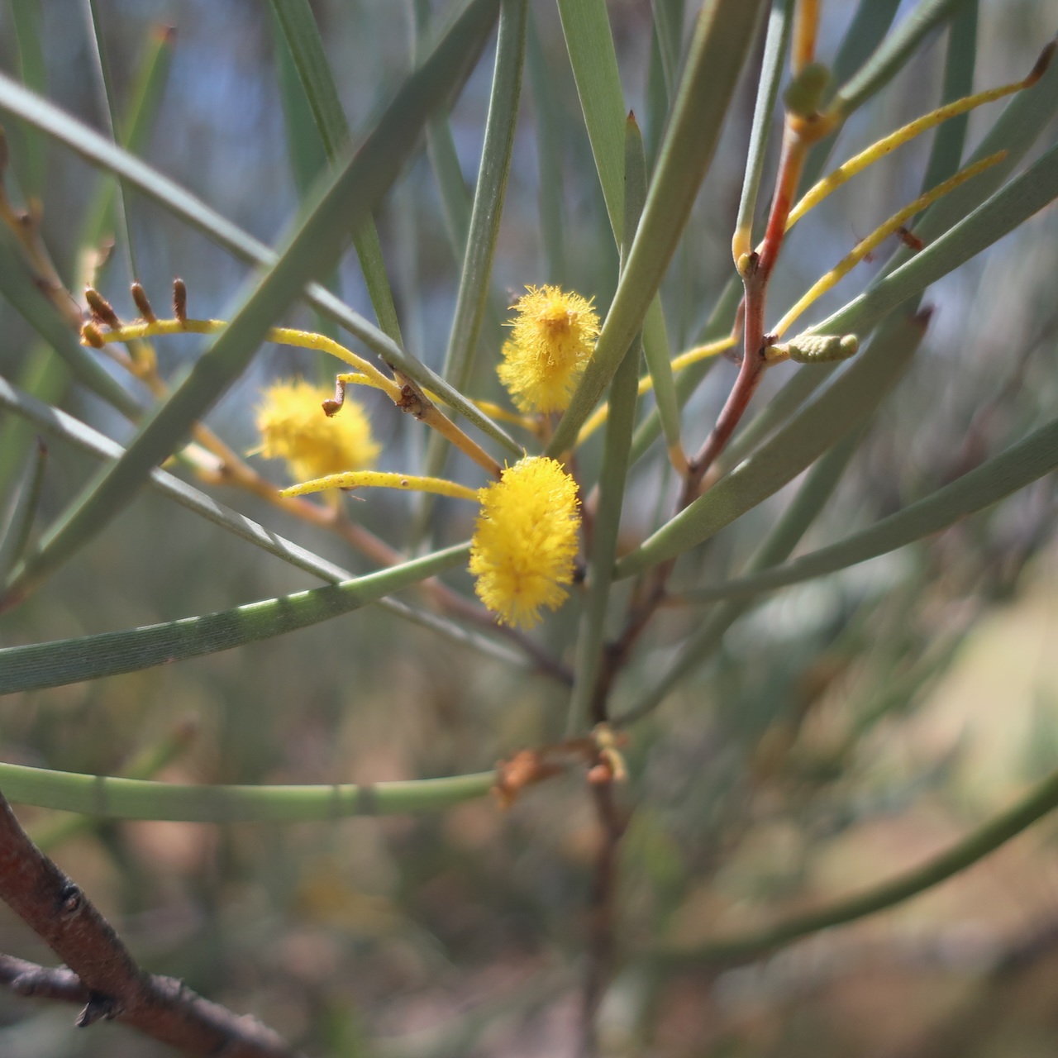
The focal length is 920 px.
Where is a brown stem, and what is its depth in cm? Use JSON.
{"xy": [736, 397], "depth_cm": 8.2}
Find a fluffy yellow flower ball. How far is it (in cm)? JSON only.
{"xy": [525, 540], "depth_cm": 8.2}
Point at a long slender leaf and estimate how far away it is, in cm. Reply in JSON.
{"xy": [608, 469], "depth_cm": 8.2}
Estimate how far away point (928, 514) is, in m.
0.077
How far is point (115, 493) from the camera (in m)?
0.060
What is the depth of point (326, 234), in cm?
5.5
